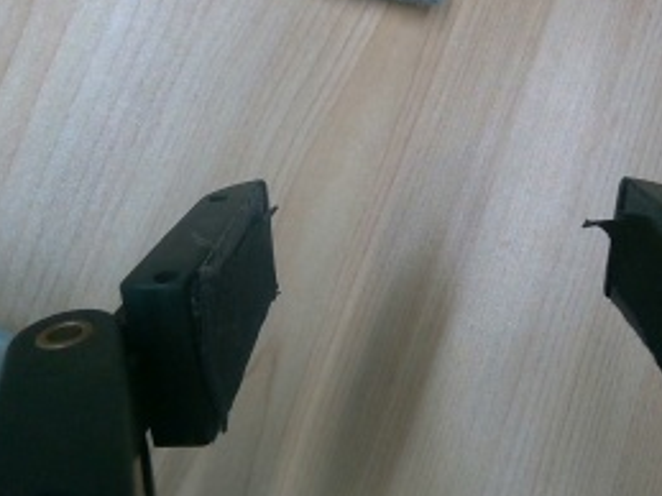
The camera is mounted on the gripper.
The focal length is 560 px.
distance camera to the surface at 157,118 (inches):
6.2
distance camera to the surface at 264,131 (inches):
6.2
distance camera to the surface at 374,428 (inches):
5.9
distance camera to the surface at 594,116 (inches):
6.3
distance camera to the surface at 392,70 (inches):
6.3
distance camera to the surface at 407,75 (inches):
6.3
